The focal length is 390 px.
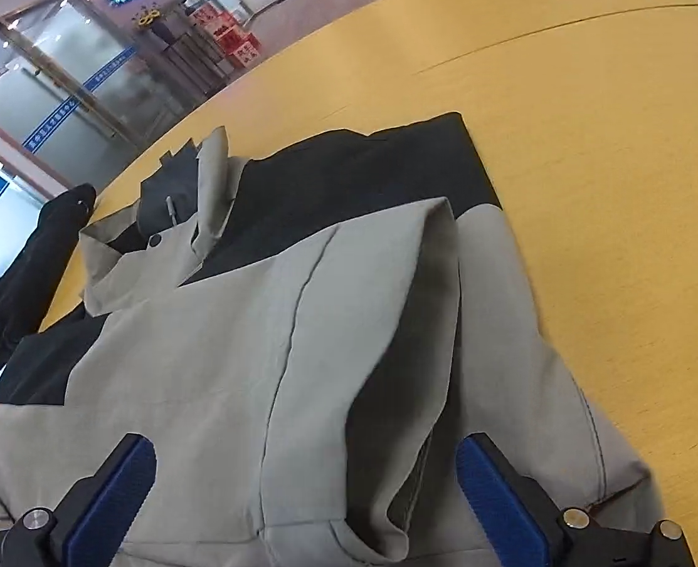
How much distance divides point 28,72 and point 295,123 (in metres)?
3.239

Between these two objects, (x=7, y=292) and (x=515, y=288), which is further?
(x=7, y=292)

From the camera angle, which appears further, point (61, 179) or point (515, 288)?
point (61, 179)

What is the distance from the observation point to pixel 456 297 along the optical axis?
0.154 m

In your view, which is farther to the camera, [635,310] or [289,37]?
[289,37]

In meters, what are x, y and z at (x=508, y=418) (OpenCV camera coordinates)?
(0.058, 0.046, 0.124)

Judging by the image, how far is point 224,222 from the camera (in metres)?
0.294

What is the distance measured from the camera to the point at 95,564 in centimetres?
5.4

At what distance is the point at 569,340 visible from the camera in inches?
5.48

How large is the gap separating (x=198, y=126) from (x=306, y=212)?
0.467 m

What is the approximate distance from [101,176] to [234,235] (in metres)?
2.952

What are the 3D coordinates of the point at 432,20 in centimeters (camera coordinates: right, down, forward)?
(10.9, -32.3, 38.8)

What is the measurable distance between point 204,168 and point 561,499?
1.088ft

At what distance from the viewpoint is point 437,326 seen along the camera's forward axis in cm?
14.6

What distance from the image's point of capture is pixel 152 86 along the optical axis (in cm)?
334.2

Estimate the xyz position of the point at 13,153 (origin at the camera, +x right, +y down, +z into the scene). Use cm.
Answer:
(-209.1, -94.3, 169.4)

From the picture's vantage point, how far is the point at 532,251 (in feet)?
0.556

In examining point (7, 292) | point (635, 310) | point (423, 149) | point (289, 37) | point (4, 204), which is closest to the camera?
point (635, 310)

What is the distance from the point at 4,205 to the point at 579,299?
2.667 m

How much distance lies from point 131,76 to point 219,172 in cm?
401.8

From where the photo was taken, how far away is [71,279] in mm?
561

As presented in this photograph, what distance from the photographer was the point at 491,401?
131mm

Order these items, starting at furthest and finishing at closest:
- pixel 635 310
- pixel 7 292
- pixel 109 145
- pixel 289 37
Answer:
pixel 289 37 → pixel 109 145 → pixel 7 292 → pixel 635 310
